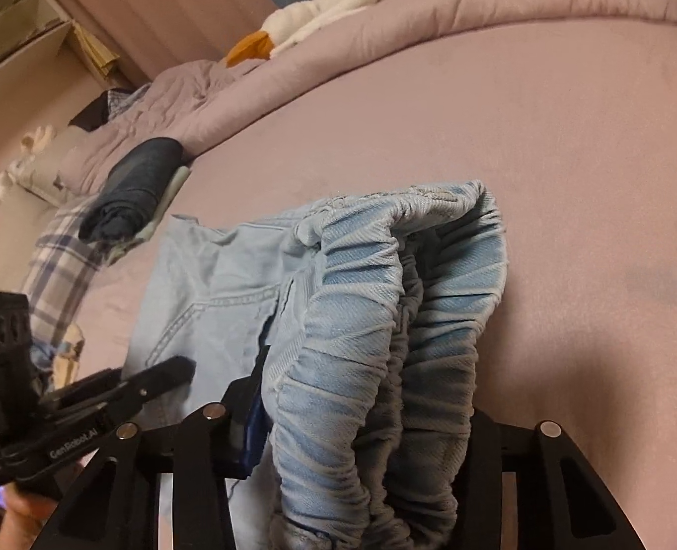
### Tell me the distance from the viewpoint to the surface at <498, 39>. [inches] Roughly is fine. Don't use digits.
Nine inches

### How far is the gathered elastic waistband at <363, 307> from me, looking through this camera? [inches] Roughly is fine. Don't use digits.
Three inches

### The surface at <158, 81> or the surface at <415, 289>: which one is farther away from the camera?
The surface at <158, 81>

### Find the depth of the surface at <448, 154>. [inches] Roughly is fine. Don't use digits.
Seven inches

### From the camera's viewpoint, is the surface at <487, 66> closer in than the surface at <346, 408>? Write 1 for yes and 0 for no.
0

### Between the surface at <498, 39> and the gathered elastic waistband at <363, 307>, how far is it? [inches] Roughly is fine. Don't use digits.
Fourteen inches

